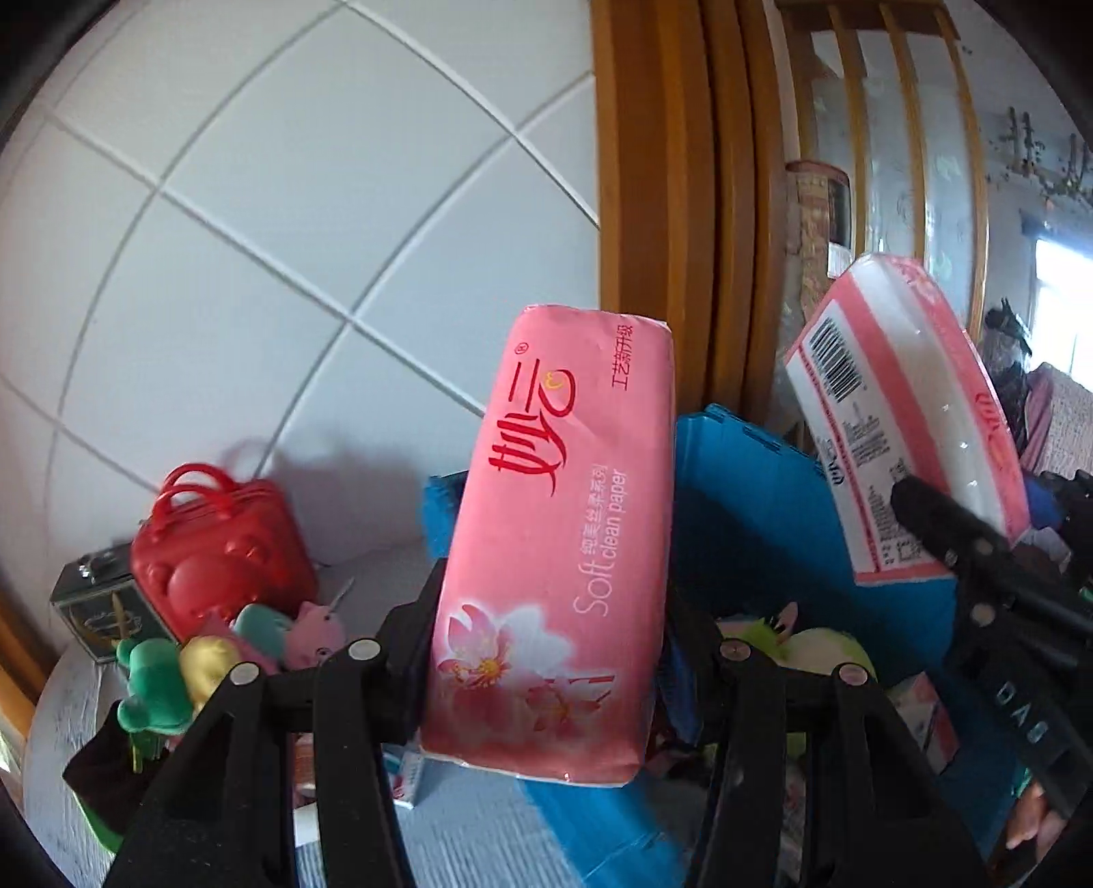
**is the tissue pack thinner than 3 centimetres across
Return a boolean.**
False

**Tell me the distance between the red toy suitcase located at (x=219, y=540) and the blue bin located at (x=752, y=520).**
About 69.2 centimetres.

